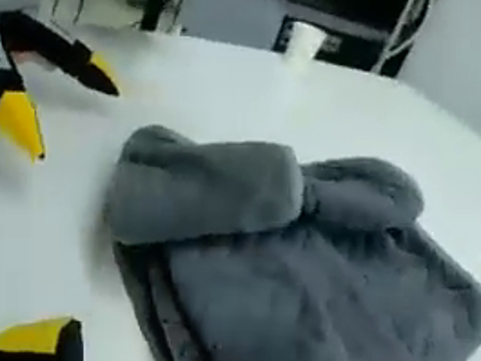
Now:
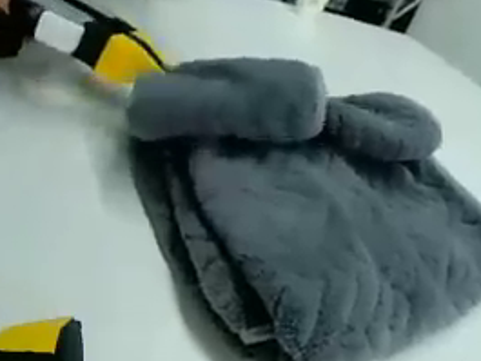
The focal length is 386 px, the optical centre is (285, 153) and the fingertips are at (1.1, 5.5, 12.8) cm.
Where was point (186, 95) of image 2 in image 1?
[161, 196]
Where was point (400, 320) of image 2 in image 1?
out of view
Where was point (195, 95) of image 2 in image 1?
[169, 195]
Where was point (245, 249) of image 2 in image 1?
[217, 341]
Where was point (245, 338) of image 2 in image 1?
out of view
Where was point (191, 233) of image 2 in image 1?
[167, 318]
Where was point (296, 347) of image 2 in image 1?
out of view
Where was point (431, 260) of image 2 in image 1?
[407, 332]
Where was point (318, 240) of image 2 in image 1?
[288, 330]
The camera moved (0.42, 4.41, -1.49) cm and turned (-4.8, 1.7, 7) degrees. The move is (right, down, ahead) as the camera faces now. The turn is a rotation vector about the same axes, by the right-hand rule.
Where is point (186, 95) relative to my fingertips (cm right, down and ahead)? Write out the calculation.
Match in image 1: (161, 196)
Lens distortion: small
With the camera's turn undone = (161, 196) rotated by (4.8, -1.7, -7) degrees = (153, 179)
Disparity in y = 179 - 95 = 84 px
Pixels from centre = 179 - 153 = 26 px
Depth = (focal length * move down - pixels from centre * move ahead) / disparity = (386 * 4.41 - 26 * (-1.49)) / 84 = (1702.26 - (-38.74)) / 84 = 1741 / 84 = 20.7 cm
Right of the camera ≈ -5.5 cm
Down from the camera ≈ -3.2 cm
Offset = (right, down, depth) - fingertips = (-5.5, -3.2, 20.7) - (1.1, 5.5, 12.8) = (-6.6, -8.7, 7.9) cm
Between the fingers? no
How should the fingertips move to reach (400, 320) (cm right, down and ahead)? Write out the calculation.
Match in image 1: out of view, so can't triangulate
Depth ≈ 17.9 cm
Right of the camera ≈ 5.9 cm
Down from the camera ≈ 8.6 cm
Offset = (right, down, depth) - fingertips = (5.9, 8.6, 17.9) - (1.1, 5.5, 12.8) = (4.8, 3.1, 5.1) cm
Between the fingers? no
